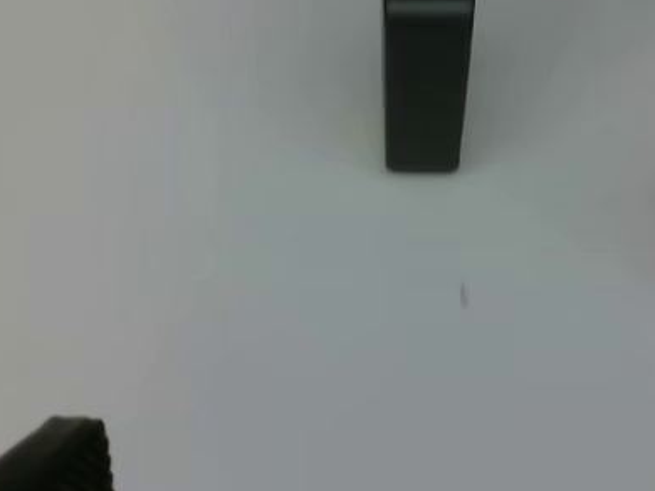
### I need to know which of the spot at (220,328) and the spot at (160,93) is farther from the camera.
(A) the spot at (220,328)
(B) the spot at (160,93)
B

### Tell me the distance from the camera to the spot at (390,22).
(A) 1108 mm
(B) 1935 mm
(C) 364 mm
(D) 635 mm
C

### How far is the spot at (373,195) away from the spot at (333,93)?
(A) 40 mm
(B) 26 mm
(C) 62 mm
C

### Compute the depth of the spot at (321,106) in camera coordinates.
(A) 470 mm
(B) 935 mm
A

